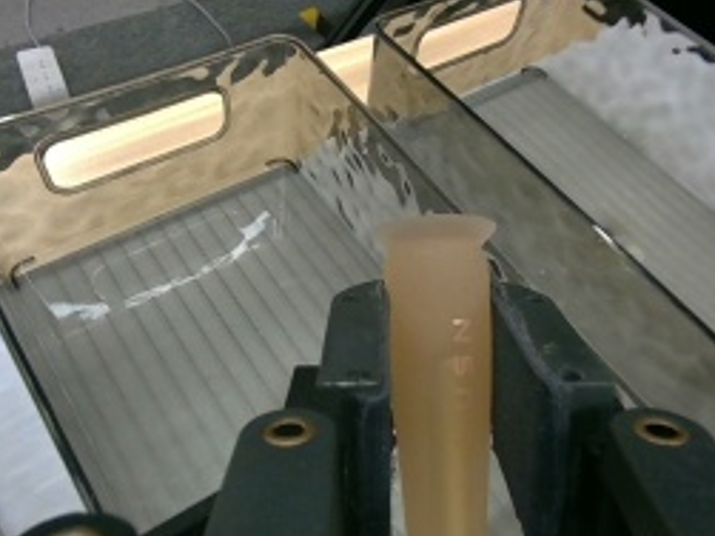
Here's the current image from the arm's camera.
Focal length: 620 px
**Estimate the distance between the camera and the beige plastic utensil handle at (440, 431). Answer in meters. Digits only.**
0.084

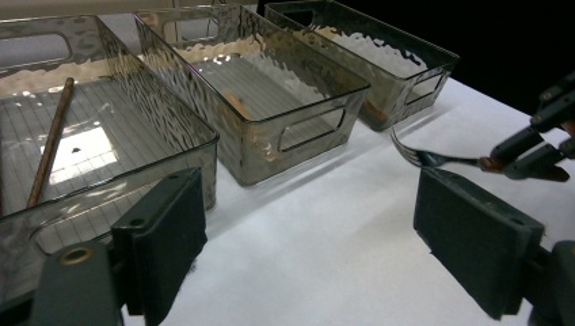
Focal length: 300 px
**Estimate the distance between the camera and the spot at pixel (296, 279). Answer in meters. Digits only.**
0.220

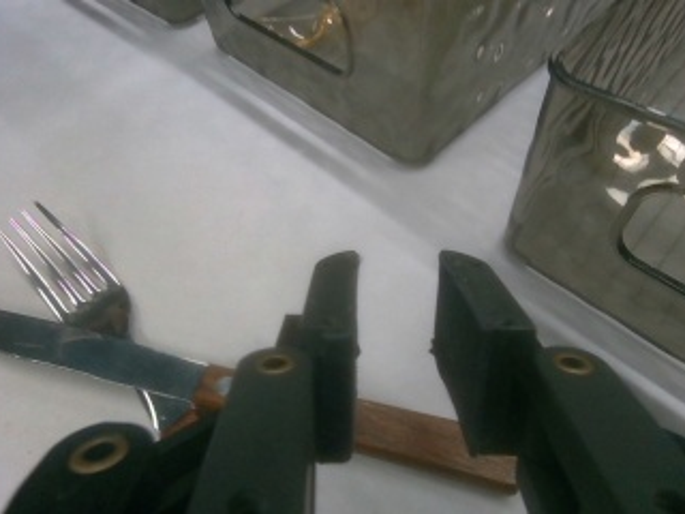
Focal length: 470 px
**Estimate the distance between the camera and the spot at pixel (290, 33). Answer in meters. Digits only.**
0.249

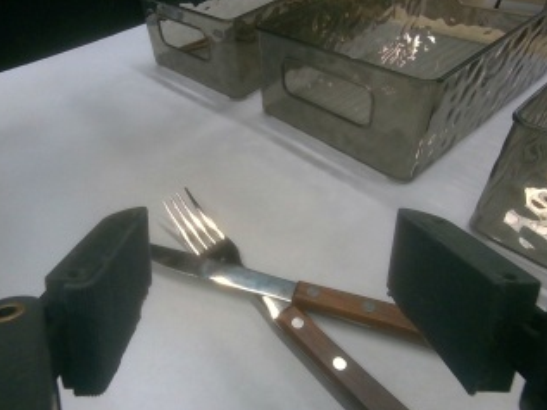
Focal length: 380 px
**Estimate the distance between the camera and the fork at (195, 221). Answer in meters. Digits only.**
0.250

